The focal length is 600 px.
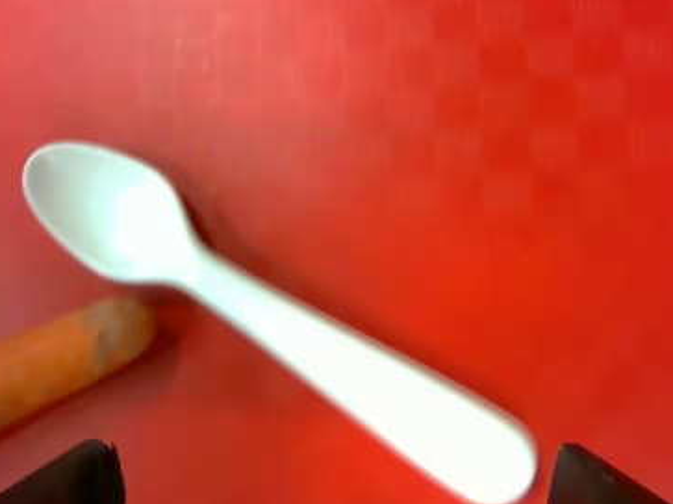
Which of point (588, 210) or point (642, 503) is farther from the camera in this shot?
point (588, 210)

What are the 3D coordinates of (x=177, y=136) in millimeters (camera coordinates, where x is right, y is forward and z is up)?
(-48, 180, 35)

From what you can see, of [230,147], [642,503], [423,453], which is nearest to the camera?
[642,503]

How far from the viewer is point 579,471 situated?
0.085 metres

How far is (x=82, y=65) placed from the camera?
187 mm

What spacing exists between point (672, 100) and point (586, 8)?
0.112 feet

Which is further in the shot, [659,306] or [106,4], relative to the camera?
[106,4]

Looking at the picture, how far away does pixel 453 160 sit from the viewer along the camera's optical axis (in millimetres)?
167

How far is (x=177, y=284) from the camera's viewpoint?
0.163 m

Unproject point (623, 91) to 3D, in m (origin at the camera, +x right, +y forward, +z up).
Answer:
(0.077, 0.162, 0.043)

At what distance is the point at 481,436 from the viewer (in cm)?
14.9

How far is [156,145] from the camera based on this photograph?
0.181 meters

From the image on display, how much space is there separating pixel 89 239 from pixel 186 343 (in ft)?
0.131

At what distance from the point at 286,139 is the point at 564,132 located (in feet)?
0.253

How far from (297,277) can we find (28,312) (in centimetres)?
8.5

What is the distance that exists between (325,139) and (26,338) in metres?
0.099

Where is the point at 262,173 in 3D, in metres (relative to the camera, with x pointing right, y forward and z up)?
(-0.022, 0.175, 0.023)

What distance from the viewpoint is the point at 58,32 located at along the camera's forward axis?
190 mm

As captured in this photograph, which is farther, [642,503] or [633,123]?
[633,123]

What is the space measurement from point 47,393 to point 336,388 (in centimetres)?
7.9

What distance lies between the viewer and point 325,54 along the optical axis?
6.91 inches

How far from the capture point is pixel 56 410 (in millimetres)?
178

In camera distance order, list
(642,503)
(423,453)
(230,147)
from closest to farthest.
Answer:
(642,503)
(423,453)
(230,147)
